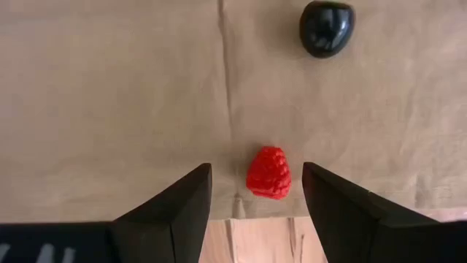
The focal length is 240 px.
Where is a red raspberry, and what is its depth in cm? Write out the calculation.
Pixel: (268, 179)
Endpoints: (265, 197), (275, 147)
Size in pixels = sqrt((275 - 265)^2 + (197 - 147)^2) = 51 px
Actual size ≈ 2.6 cm
Depth = focal length * actual size / size in pixels = 240 * 2.6 / 51 = 12.2 cm
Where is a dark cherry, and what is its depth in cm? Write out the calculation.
Pixel: (328, 17)
Endpoints: (300, 26), (351, 33)
Size in pixels = sqrt((351 - 300)^2 + (33 - 26)^2) = 51 px
Actual size ≈ 2.3 cm
Depth = focal length * actual size / size in pixels = 240 * 2.3 / 51 = 10.8 cm
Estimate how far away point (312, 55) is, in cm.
11.4
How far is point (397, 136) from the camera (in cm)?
13.3
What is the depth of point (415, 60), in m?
0.12
